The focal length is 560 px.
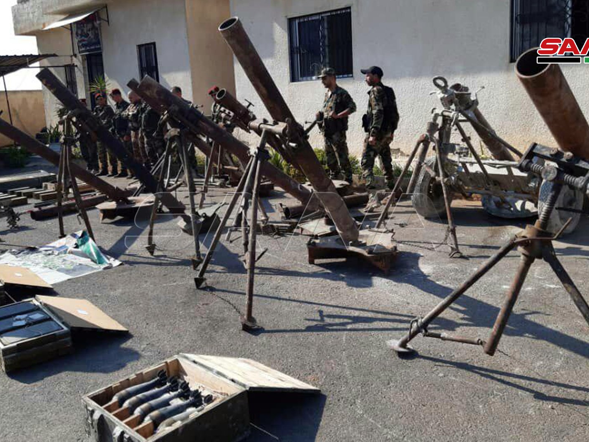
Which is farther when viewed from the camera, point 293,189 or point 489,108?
point 489,108

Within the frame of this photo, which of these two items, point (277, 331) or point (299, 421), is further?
point (277, 331)

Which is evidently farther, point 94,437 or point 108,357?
point 108,357

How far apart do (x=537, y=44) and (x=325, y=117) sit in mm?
3247

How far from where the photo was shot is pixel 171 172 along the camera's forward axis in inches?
481

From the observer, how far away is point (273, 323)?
173 inches

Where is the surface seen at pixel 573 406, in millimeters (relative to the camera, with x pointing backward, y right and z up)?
(-3056, 1515, -1005)

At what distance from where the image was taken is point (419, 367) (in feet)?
11.7

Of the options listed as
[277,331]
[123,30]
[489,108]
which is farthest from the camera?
[123,30]

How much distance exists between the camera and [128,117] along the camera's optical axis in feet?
39.5

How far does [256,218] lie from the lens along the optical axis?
4.33 metres

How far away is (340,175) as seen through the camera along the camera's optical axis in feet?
29.7

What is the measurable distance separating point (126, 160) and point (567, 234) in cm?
572

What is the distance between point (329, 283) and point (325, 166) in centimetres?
457

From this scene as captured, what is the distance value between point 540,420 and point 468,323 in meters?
1.27

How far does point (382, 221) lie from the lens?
20.7ft

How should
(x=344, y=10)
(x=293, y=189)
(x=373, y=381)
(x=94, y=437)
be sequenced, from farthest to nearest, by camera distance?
(x=344, y=10)
(x=293, y=189)
(x=373, y=381)
(x=94, y=437)

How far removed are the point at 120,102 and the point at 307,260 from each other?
8.36 metres

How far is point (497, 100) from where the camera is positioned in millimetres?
8652

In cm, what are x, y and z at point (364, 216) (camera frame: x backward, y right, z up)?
(-722, 90, 6)

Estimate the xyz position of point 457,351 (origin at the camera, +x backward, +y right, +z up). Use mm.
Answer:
(-3722, 1083, -864)

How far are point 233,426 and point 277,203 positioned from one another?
6067 millimetres

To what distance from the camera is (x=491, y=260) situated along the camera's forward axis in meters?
3.07
